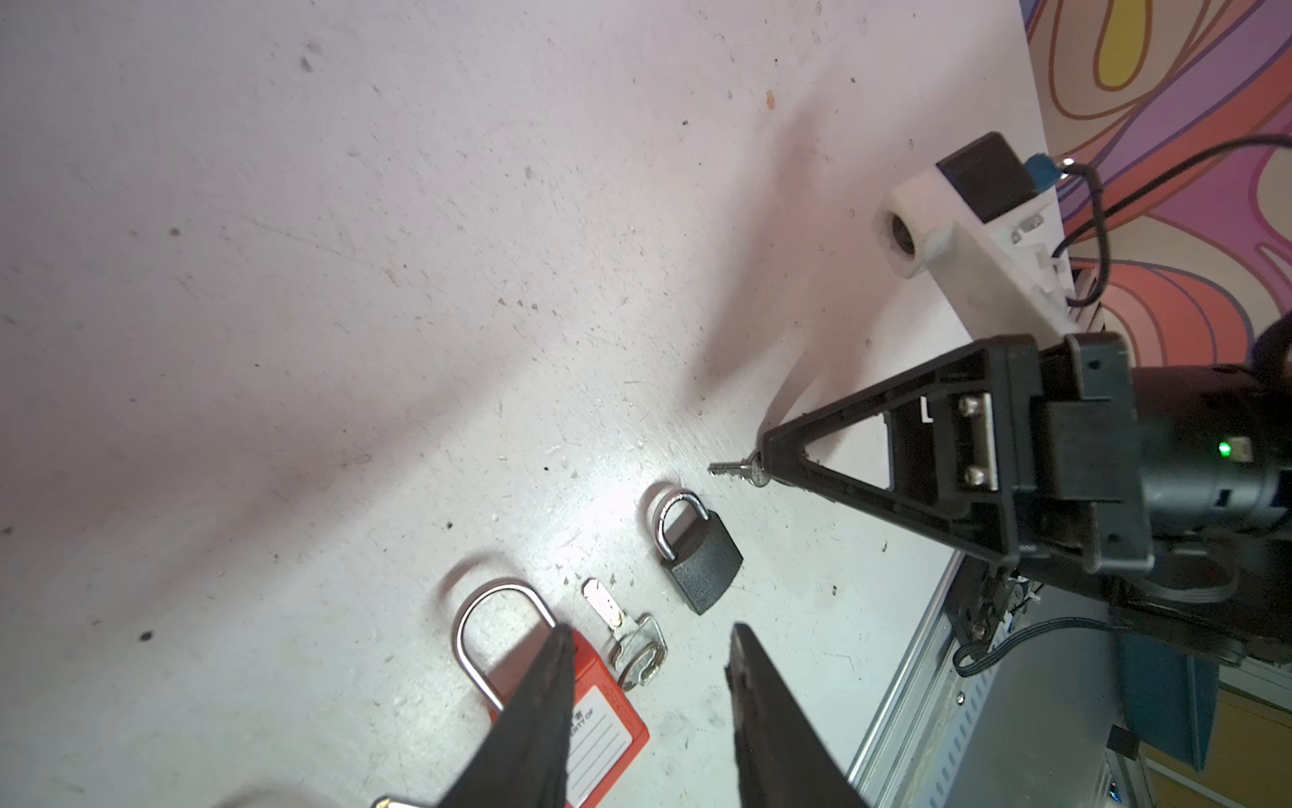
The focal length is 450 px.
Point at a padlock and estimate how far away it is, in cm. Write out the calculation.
Location: (702, 559)
Edges: (665, 567), (726, 528)
Size in pixels = √((726 - 665)² + (567 - 528)²) = 72 px
Actual size ≈ 3.1 cm
Depth = focal length × actual size / size in pixels = 450 × 3.1 / 72 = 19.4 cm
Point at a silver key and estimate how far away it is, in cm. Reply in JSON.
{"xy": [747, 469], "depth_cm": 21.9}
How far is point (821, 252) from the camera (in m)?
0.244
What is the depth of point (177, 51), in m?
0.110
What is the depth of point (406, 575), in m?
0.142
